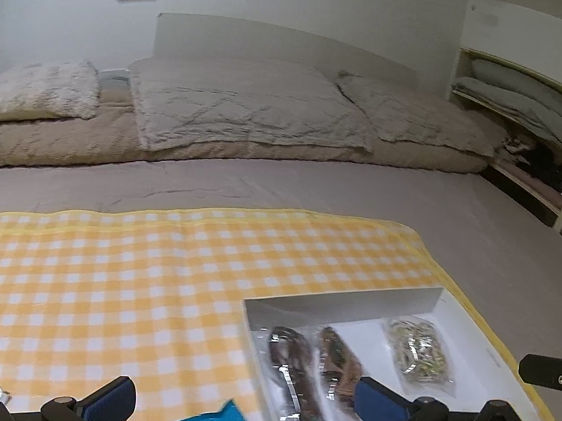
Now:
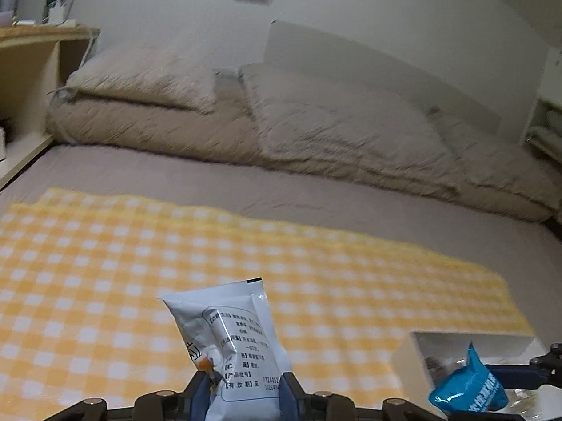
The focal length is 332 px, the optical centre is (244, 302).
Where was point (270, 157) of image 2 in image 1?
[151, 149]
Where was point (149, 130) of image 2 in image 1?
[34, 145]
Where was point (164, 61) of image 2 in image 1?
[45, 76]
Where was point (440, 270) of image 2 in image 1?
[330, 231]
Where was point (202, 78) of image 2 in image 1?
[82, 85]
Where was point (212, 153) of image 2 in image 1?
[93, 156]
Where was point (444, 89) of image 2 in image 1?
[350, 52]
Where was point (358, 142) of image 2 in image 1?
[244, 117]
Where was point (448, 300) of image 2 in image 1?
[333, 261]
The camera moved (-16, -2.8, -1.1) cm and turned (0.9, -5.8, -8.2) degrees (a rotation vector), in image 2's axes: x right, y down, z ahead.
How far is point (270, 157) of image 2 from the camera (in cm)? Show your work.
In image 1: (151, 149)
Lens distortion: too large to triangulate
Depth by eye ≈ 74.3 cm
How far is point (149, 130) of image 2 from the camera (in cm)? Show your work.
In image 1: (34, 145)
Lens distortion: too large to triangulate
Depth by eye ≈ 66.8 cm
